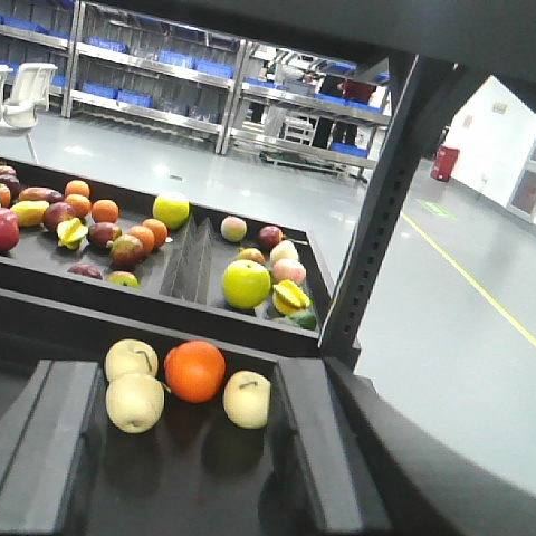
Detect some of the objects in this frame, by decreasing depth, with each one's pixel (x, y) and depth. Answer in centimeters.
1. orange fruit: [75, 187]; 158.8 cm
2. green apple: [172, 209]; 157.0 cm
3. orange fruit: [82, 204]; 149.9 cm
4. orange fruit: [103, 210]; 148.2 cm
5. orange fruit: [156, 227]; 139.5 cm
6. orange fruit: [144, 233]; 133.3 cm
7. green apple: [247, 284]; 116.7 cm
8. green apple: [128, 355]; 83.0 cm
9. orange fruit: [194, 370]; 82.3 cm
10. green apple: [246, 393]; 80.3 cm
11. green apple: [134, 402]; 74.0 cm

